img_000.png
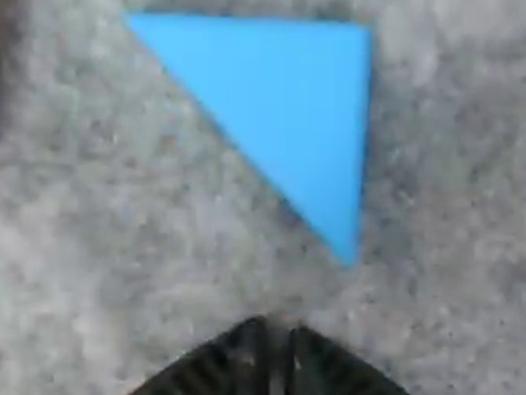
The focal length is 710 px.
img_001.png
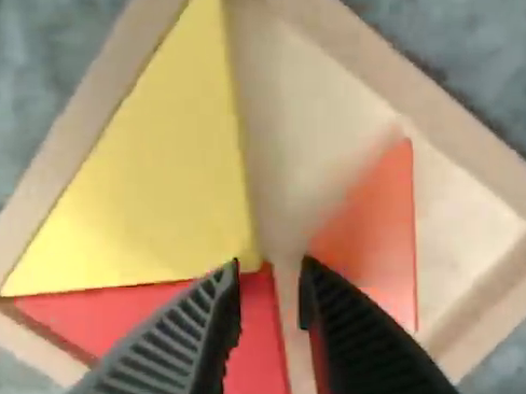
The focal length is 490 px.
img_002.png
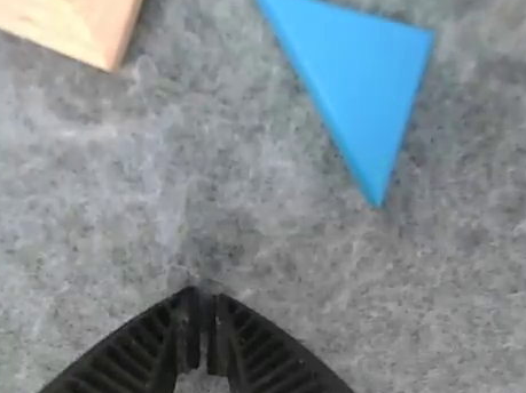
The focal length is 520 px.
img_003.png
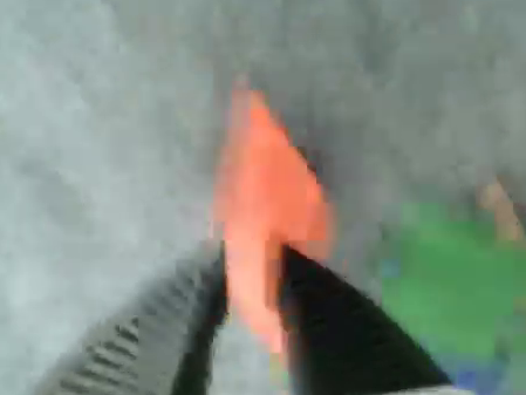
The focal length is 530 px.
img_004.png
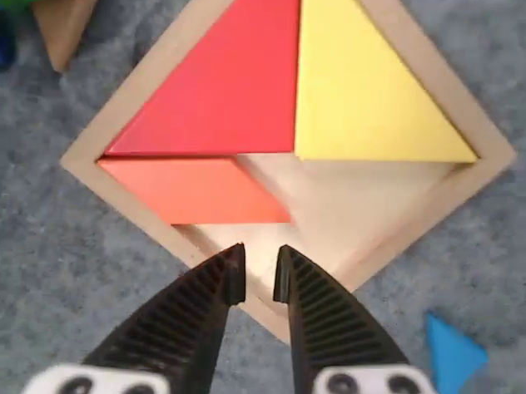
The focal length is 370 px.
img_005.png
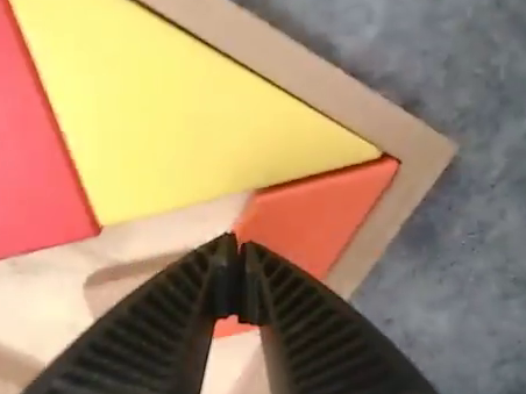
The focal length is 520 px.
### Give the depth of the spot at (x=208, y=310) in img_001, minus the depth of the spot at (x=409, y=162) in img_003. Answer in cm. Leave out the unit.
-2.6

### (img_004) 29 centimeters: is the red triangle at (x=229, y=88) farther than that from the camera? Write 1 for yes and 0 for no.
0

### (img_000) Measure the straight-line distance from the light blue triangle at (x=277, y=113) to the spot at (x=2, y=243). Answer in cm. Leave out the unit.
4.9

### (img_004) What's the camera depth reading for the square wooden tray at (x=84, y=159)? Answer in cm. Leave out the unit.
14.0

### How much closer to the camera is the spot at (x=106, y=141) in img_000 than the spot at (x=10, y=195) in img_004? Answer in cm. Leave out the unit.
4.2

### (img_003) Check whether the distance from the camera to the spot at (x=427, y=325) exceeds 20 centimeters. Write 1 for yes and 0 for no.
0

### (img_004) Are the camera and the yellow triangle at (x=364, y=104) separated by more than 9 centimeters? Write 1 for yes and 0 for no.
1

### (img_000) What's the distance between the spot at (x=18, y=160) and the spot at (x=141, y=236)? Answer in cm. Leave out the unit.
2.1

